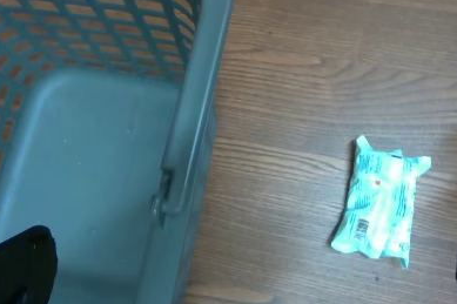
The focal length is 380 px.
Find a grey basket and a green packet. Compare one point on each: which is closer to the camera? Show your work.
Grey basket: at (53, 2), depth ≈ 31.8 cm
Green packet: at (374, 231), depth ≈ 40.1 cm
Comparison: 31.8 < 40.1
Answer: grey basket
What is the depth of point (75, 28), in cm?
36.6
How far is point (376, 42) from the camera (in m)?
0.48
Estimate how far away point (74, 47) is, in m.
0.41
